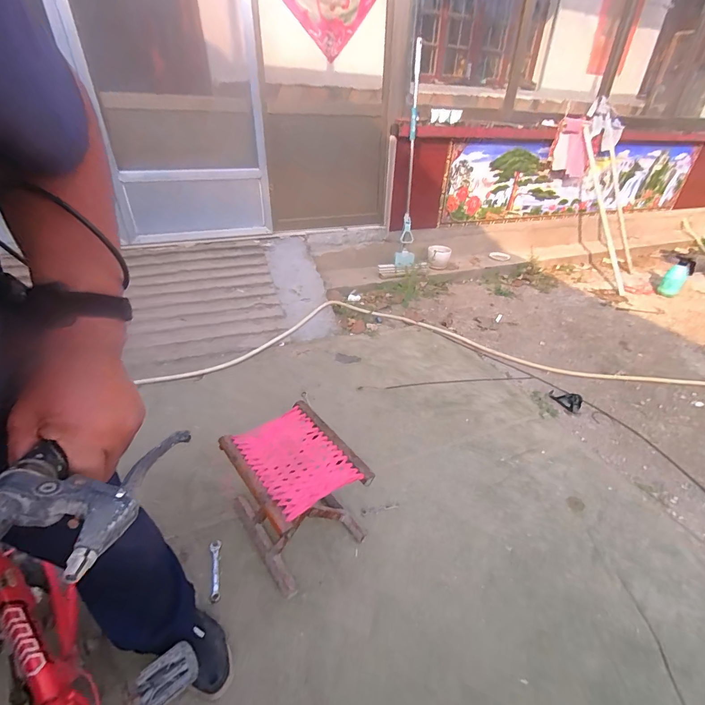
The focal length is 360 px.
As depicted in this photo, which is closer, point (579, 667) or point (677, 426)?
point (579, 667)

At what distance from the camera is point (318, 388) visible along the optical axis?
5.133 feet

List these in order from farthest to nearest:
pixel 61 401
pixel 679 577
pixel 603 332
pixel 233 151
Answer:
pixel 233 151, pixel 603 332, pixel 679 577, pixel 61 401

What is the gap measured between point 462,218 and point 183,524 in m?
2.517

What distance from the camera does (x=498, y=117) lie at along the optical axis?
229.2 cm

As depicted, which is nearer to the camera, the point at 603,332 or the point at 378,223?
the point at 603,332

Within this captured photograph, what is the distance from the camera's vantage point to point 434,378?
1646mm

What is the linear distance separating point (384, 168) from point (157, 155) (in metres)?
1.356

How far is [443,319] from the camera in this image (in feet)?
6.851

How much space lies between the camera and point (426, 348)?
1807 millimetres

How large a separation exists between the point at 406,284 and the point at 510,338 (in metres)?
0.794

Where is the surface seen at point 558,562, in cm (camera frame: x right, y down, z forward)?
(55.3, 56.3, 95.9)

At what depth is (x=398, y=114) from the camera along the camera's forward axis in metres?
2.184

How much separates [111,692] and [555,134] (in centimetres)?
312.4

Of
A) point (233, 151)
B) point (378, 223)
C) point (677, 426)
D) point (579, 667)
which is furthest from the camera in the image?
point (378, 223)

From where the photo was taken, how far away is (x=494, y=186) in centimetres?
249.9

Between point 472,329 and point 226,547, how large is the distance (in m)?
1.610

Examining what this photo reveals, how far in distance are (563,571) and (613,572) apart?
12.4cm

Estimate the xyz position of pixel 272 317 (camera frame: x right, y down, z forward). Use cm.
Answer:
(-43.5, -19.0, 193.6)

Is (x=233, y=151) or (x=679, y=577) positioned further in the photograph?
(x=233, y=151)

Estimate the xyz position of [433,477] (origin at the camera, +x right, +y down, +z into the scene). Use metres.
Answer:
(0.267, 0.415, 1.180)

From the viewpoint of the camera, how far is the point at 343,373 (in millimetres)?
1665

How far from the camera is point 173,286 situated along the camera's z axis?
202.6cm
